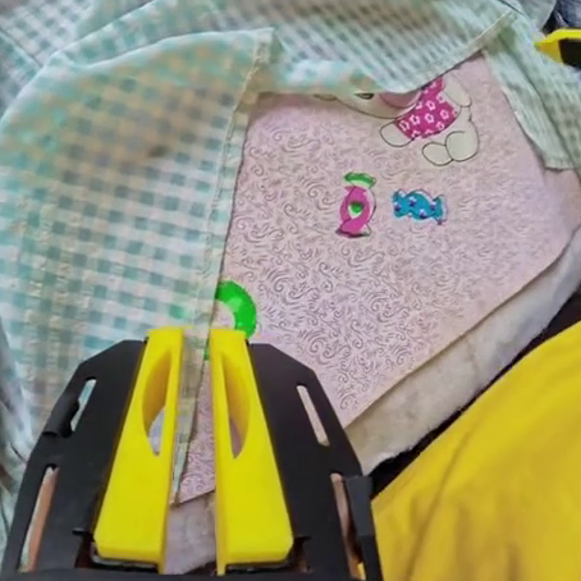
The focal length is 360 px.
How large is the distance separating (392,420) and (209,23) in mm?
228

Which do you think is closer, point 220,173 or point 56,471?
point 56,471

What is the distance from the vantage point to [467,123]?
219mm

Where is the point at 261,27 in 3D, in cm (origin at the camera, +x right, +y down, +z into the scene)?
(-0.5, -14.1, 17.0)

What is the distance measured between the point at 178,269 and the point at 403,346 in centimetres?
11.9

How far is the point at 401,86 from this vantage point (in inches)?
7.90

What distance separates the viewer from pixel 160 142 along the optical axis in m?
0.150

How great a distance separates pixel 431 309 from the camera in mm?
196

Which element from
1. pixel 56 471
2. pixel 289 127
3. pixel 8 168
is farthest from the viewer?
pixel 289 127

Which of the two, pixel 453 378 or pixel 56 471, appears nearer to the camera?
pixel 56 471

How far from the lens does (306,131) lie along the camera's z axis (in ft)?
0.587

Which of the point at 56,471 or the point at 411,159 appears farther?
the point at 411,159

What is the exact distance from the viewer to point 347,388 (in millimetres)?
173

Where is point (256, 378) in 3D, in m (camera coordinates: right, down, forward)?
(-0.009, 0.025, 0.100)

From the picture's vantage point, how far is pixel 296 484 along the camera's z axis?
0.239ft

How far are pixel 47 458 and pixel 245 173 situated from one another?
5.62 inches

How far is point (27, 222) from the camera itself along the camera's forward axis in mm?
119

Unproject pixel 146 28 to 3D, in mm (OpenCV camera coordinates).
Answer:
(-60, -133, 146)

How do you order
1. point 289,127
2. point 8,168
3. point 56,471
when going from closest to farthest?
1. point 56,471
2. point 8,168
3. point 289,127

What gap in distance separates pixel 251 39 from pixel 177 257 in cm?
11.8

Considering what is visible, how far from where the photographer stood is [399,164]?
0.199 m

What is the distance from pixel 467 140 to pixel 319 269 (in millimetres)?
143

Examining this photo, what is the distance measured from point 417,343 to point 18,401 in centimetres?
19.8
